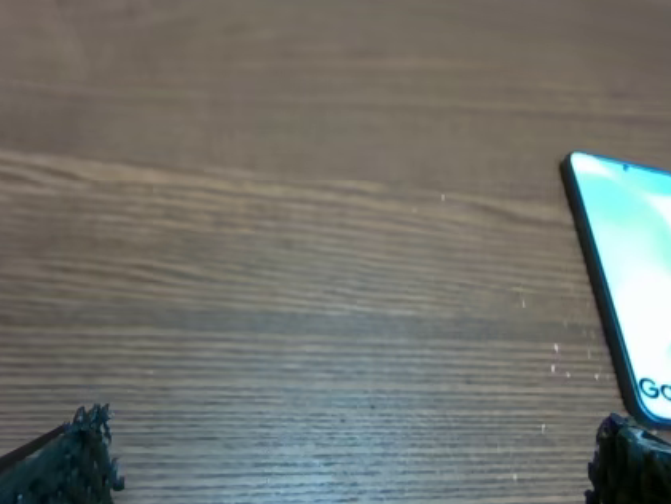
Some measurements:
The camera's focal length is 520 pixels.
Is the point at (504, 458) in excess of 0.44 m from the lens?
No
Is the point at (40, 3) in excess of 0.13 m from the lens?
Yes
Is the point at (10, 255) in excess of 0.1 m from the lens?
Yes
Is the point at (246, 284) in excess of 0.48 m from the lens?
No
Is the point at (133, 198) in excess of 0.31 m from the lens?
No
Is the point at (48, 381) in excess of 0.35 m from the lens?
No
